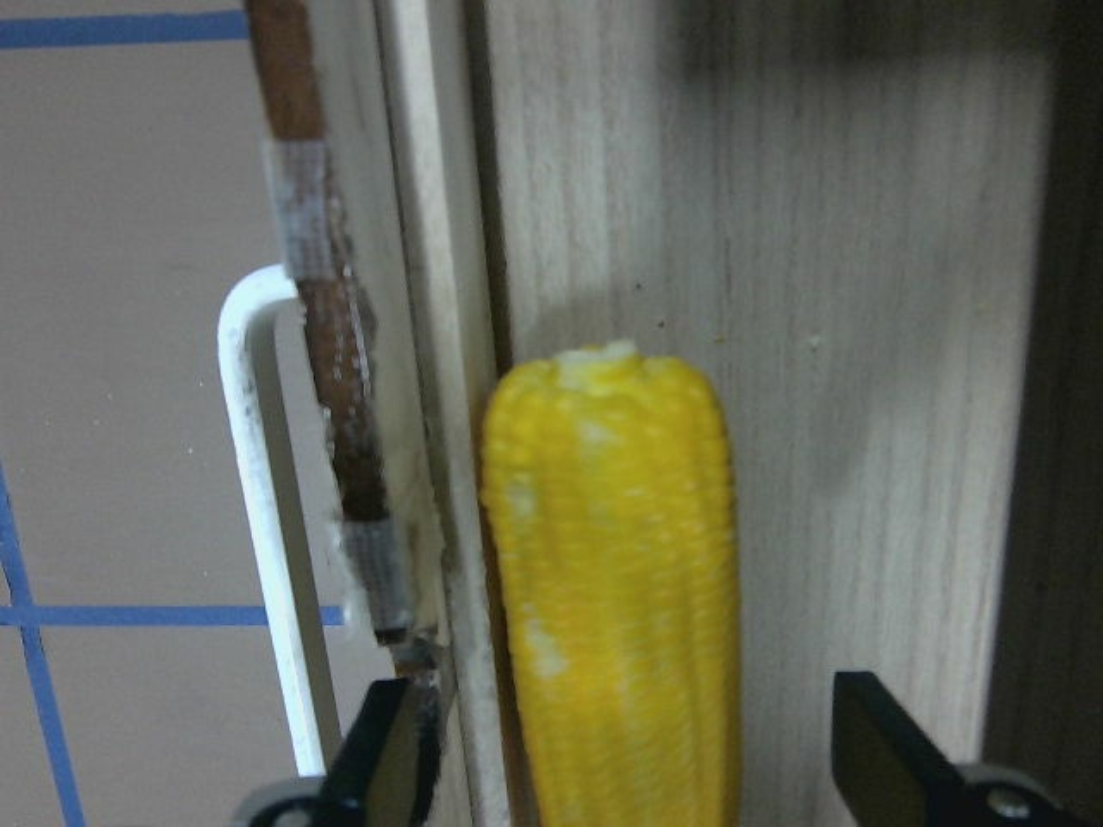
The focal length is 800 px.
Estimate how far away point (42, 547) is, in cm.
34.9
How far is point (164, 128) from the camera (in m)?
0.298
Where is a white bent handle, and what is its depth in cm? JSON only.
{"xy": [266, 292], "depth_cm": 16.1}
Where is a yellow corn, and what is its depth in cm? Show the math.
Pixel: (607, 478)
Edge pixels: (504, 591), (737, 582)
Span in the image = sqrt((737 - 504)^2 + (591 - 582)^2) = 233 px
True span ≈ 4.8 cm
Depth = focal length * true span / span in the image = 800 * 4.8 / 233 = 16.5 cm
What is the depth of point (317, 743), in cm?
19.8
